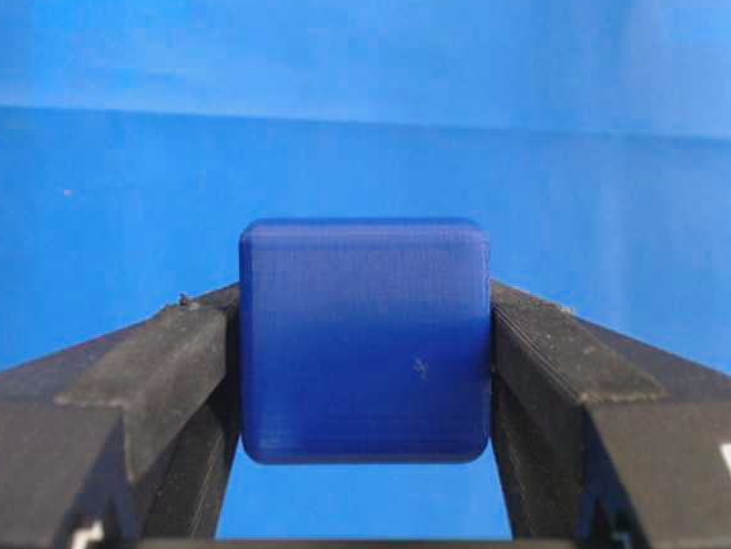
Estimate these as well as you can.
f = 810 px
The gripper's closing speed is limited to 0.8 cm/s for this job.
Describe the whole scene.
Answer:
Two dark, worn gripper fingers reach in from the lower left and lower right and hold a dark blue block with rounded corners between them. Behind it is a plain, brighter blue background, with a faint line running across its upper part. The block has a small pale mark on its face.
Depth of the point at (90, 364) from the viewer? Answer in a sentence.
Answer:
The range from the camera to the point at (90, 364) is 107 millimetres.
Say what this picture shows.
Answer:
A dark blue block is held between two black gripper fingers in front of a brighter blue background.
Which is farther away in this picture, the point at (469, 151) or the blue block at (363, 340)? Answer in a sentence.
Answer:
Out of the point at (469, 151) and the blue block at (363, 340), the one further from the camera is the point at (469, 151).
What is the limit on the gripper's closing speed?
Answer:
The closing speed is limited to 0.8 cm/s.
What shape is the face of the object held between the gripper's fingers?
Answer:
Square with rounded corners
